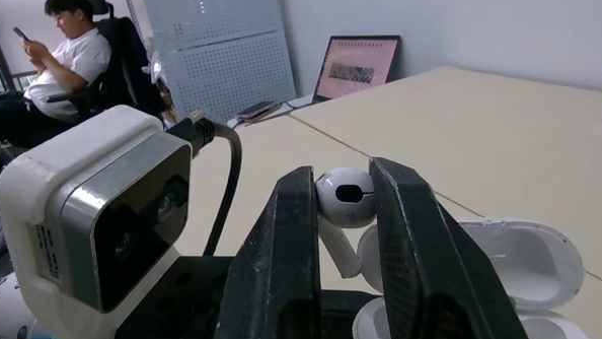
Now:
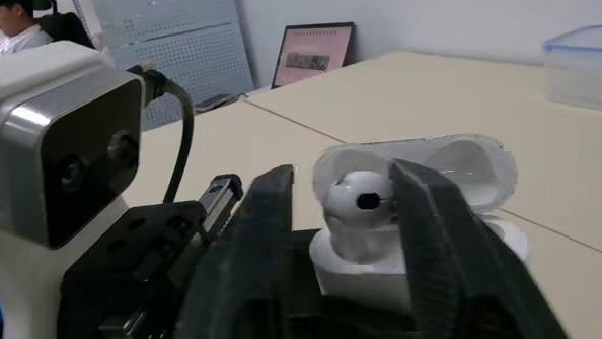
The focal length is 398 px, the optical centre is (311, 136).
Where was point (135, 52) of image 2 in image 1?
[183, 58]
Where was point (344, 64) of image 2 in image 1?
[388, 78]
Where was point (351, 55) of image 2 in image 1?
[396, 68]
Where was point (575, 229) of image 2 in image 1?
out of view
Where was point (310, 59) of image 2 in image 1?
[354, 70]
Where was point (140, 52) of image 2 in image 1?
[188, 58]
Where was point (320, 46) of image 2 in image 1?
[365, 57]
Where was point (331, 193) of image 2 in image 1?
moved
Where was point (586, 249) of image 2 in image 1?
out of view
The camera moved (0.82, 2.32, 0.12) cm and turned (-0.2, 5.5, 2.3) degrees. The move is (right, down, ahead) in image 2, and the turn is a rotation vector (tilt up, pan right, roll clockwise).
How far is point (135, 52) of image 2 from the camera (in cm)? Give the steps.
Same point in image 1: (183, 58)
Lens distortion: small
Corrected for the turn = (183, 58) rotated by (0.2, -5.5, -2.3) degrees = (136, 60)
Shift in y = 60 - 52 = 8 px, too small to triangulate
Depth ≈ 113.8 cm
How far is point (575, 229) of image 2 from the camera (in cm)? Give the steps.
Same point in image 1: out of view, so can't triangulate
Depth ≈ 29.2 cm
